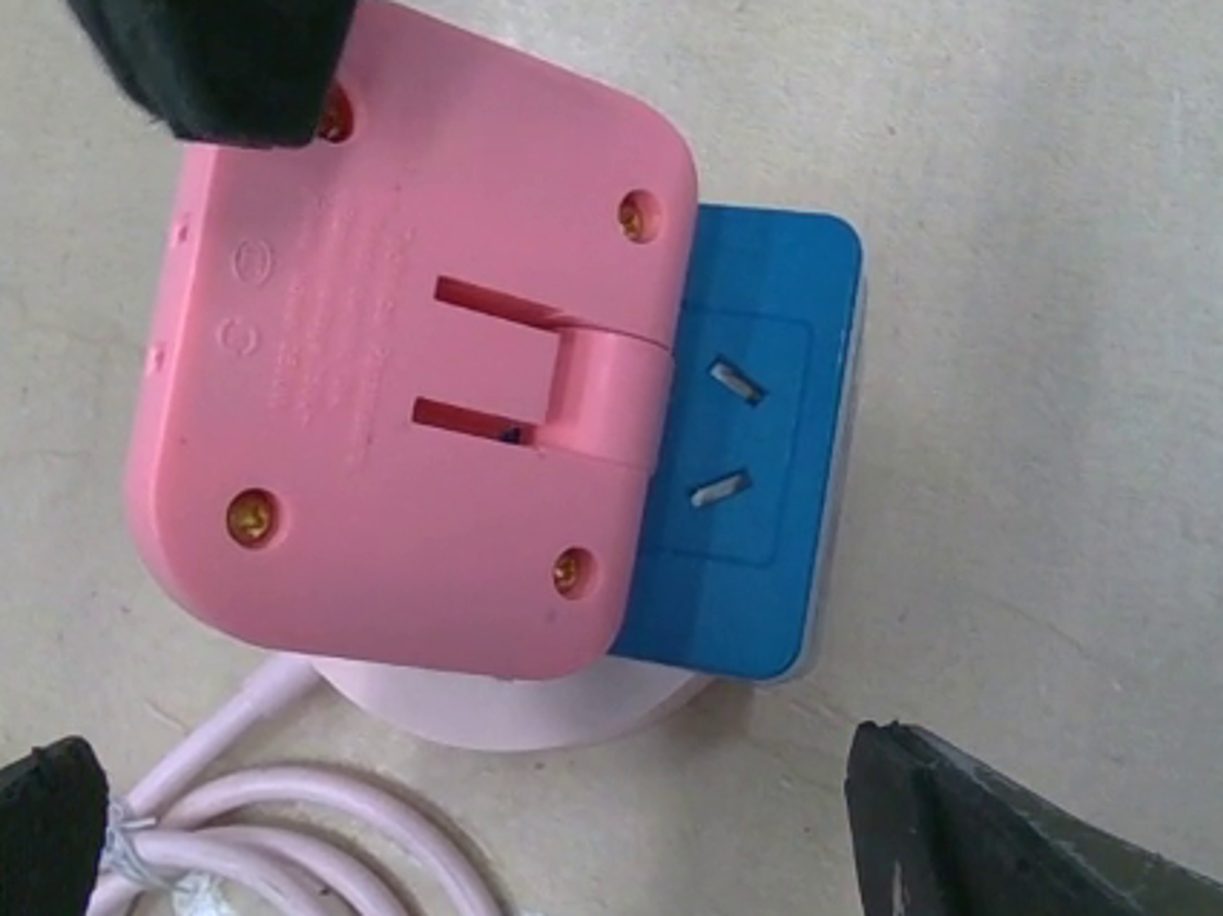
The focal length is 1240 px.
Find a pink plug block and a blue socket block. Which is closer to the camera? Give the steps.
Pink plug block: pixel (409, 366), depth ≈ 12.5 cm
Blue socket block: pixel (722, 610), depth ≈ 15.2 cm
Comparison: 12.5 < 15.2
Closer to the camera: pink plug block
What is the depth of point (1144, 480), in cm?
22.2
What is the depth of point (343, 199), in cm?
12.0
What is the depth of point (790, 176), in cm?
24.4
